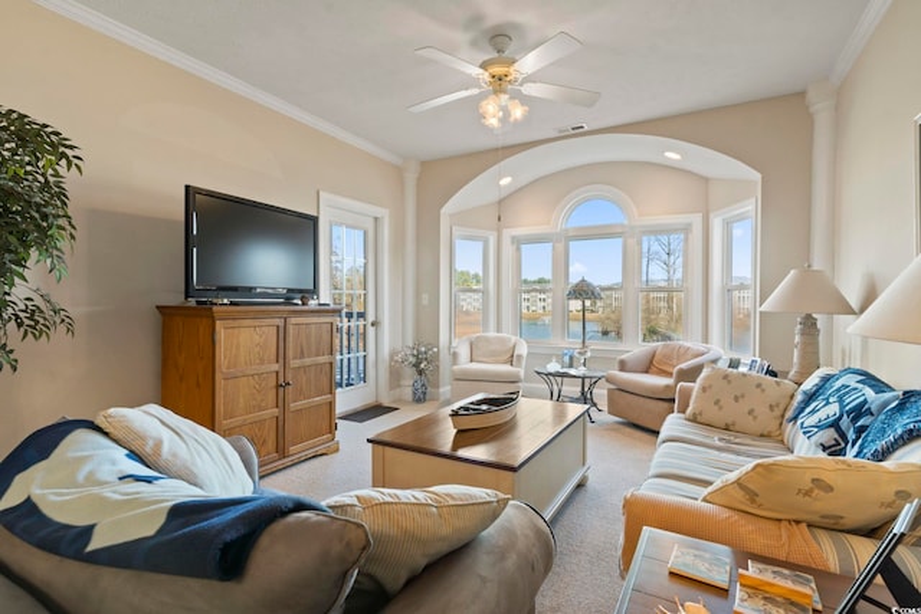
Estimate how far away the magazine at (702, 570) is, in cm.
103.8
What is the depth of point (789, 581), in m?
0.98
